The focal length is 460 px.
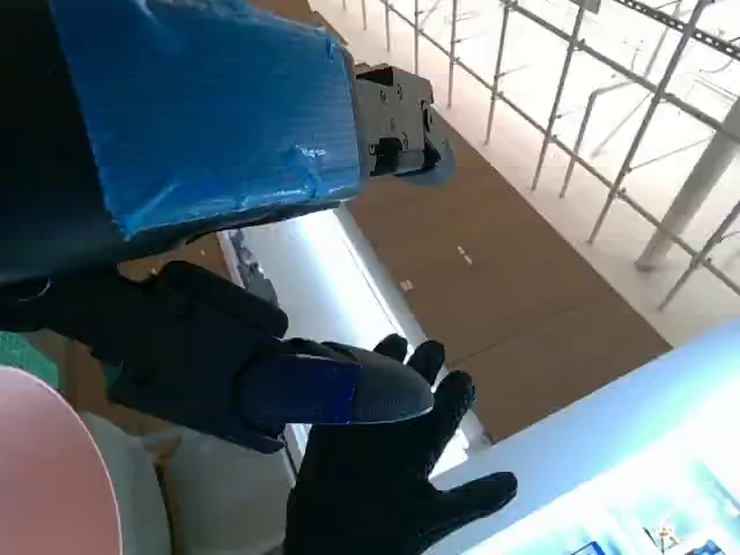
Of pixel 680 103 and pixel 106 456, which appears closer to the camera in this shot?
pixel 106 456

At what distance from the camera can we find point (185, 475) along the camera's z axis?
1.439 metres

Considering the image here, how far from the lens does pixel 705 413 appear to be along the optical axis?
1.014m

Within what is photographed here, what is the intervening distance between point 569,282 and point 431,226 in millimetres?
771

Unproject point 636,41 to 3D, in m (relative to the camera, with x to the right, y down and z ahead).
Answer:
(1.439, -1.286, 2.411)

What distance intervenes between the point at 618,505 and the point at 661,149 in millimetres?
2163

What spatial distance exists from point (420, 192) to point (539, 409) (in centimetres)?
138.3

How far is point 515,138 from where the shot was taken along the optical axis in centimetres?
311.0

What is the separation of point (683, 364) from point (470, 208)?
161.8 cm

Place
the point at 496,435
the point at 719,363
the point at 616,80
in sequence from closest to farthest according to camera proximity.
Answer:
the point at 719,363
the point at 496,435
the point at 616,80

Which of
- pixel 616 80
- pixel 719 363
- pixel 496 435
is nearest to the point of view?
pixel 719 363

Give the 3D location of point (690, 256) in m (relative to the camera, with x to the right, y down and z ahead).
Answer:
(1.666, -0.125, 2.321)

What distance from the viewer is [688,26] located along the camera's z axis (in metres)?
2.060

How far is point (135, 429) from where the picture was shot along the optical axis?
1.448 meters

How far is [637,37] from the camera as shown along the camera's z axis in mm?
2396

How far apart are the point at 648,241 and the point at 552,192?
0.614 m

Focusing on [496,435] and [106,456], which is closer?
[106,456]

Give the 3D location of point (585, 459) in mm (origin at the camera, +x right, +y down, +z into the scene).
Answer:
(466, 385, 967)

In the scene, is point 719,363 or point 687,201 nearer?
point 719,363

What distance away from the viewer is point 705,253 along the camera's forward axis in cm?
226.4

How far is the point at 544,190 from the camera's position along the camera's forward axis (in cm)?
283.8

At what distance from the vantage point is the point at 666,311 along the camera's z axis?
2287 mm

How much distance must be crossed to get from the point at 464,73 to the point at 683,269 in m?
2.101
